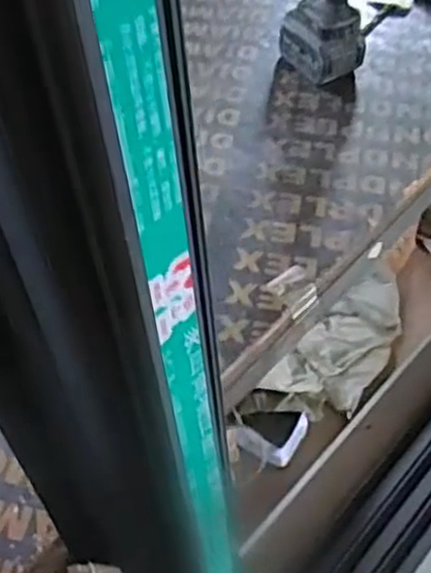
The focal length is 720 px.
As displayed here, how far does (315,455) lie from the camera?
4.795ft

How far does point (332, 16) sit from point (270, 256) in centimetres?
38.4

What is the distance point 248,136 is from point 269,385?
0.573 metres

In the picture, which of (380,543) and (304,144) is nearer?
(304,144)

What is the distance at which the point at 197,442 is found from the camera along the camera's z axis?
1.078ft

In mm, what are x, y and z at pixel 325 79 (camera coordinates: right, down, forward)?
(160, -301, 1096)

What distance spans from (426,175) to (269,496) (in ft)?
2.361

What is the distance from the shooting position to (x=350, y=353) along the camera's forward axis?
4.938 feet

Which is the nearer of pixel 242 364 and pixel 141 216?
pixel 141 216

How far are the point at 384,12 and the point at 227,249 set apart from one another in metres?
0.611

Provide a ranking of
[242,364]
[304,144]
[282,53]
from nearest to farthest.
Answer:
1. [242,364]
2. [304,144]
3. [282,53]

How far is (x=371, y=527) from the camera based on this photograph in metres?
1.511

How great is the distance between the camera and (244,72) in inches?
44.70

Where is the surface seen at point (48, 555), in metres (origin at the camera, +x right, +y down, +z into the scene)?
(-0.154, 0.249, 0.642)

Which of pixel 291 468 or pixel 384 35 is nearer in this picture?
pixel 384 35

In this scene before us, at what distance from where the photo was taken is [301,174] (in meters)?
0.982

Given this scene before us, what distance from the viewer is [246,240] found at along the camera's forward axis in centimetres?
89.7

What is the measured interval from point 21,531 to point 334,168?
619mm

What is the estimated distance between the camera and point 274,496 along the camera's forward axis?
1.407 metres

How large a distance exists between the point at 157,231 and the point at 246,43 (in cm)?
103.3

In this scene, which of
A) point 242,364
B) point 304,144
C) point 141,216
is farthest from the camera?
point 304,144

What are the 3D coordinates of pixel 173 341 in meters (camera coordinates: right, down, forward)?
(-0.016, 0.021, 0.271)

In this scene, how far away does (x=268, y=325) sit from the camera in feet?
2.669
